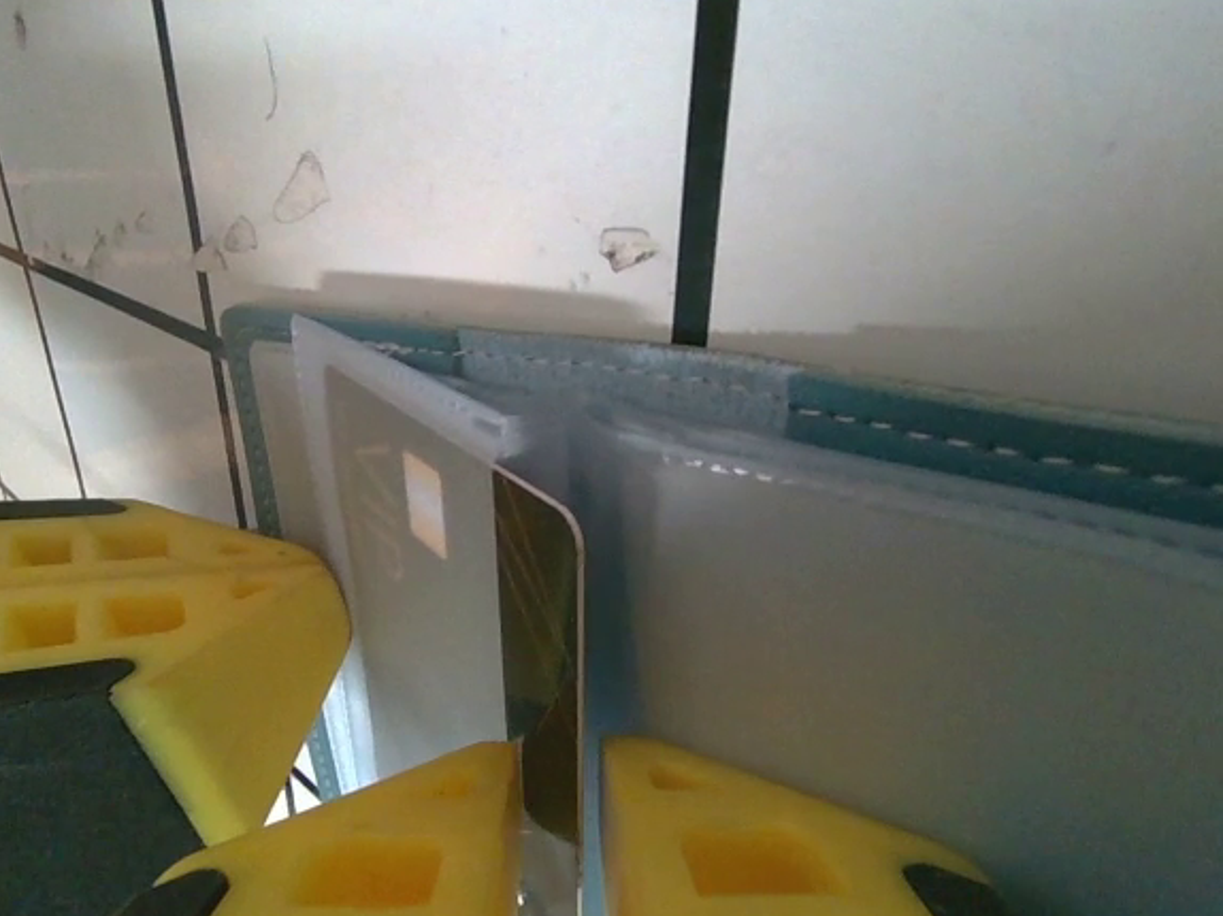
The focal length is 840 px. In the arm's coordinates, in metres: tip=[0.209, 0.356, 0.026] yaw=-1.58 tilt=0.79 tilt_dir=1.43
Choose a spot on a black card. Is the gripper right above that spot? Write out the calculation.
Black card: at (546, 655)
Where the gripper would land: (559, 781)
Gap right in the image ≈ 0.001 m
Gap up in the image ≈ 0.018 m
Image right, in the arm's axes = (cos(yaw), sin(yaw)) = (cos(-1.58), sin(-1.58)) = (-0.009, -1.000)
Image up, in the arm's axes = (-sin(yaw), cos(yaw)) = (1.000, -0.009)
Move = gap right × image right + gap up × image up = 0.001 × (-0.009, -1.000) + 0.018 × (1.000, -0.009) = (0.018, -0.001) m
Goal = tip + move = (0.209, 0.356) + (0.018, -0.001) = (0.227, 0.355) m
Length of the move = √(0.018² + (-0.001)²) = 0.018 m
Lined up (within 0.02 m)? 0.018 < 0.02, so yes
